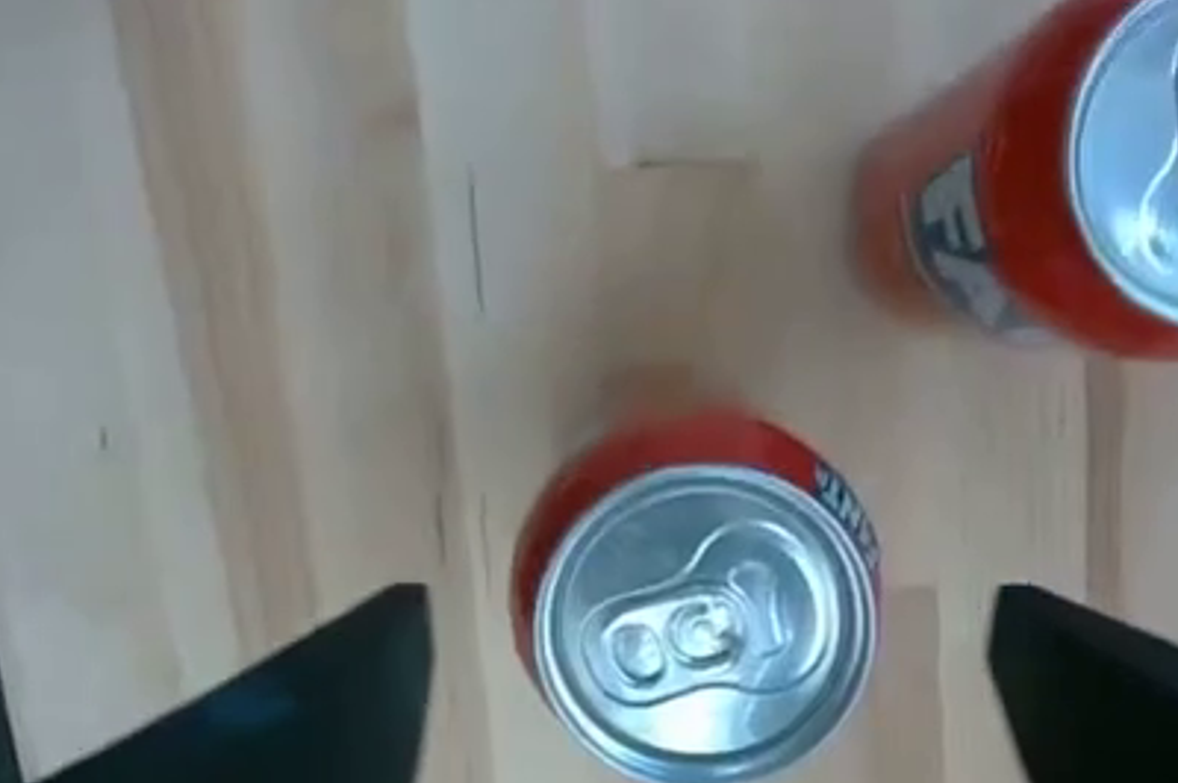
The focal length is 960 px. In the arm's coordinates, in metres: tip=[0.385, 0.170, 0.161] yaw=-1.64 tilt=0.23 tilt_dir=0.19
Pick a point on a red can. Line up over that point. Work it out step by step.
Red can: at (702, 625)
Where the gripper would land: (728, 550)
Gap right in the image ≈ -0.004 m
Gap up in the image ≈ -0.012 m
Image right, in the arm's axes = (cos(yaw), sin(yaw)) = (cos(-1.64), sin(-1.64)) = (-0.069, -0.998)
Image up, in the arm's axes = (-sin(yaw), cos(yaw)) = (0.998, -0.069)
Move = gap right × image right + gap up × image up = -0.004 × (-0.069, -0.998) + (-0.012) × (0.998, -0.069) = (-0.012, 0.005) m
Goal = tip + move = (0.385, 0.170) + (-0.012, 0.005) = (0.373, 0.175) m
Length of the move = √((-0.012)² + 0.005²) = 0.013 m
Lined up before moving (within 0.02 m)? 0.013 < 0.02, so yes
